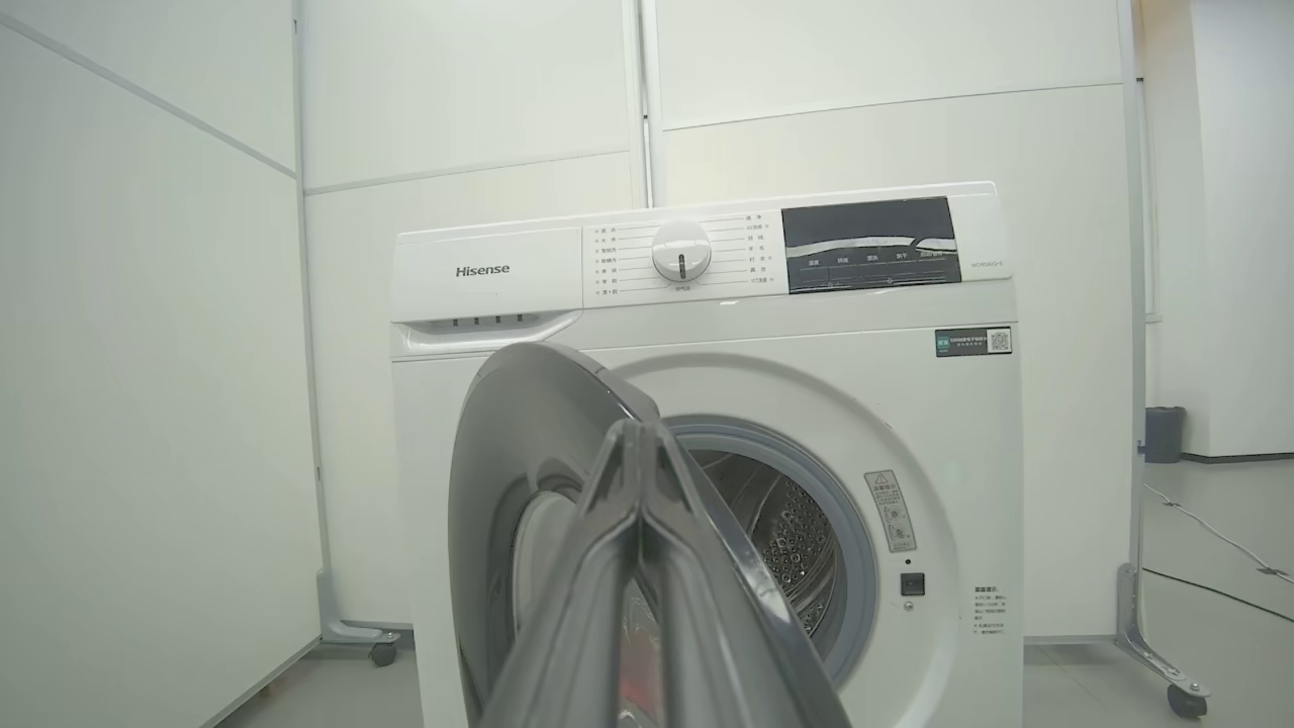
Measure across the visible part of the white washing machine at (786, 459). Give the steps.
True span ≈ 60.3 cm
Edges: (401, 468), (1021, 454)
Apparent span = sqrt((1021 - 401)^2 + (468 - 454)^2) = 620 px
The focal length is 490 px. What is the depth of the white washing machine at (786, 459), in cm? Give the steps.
Depth = focal length * true span / apparent span = 490 * 60.3 / 620 = 47.7 cm
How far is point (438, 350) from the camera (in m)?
0.505
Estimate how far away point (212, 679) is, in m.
0.883
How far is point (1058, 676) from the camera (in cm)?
99.0
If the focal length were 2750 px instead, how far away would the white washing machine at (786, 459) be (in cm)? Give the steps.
Depth = focal length * true span / apparent span = 2750 * 60.3 / 620 = 267.5 cm
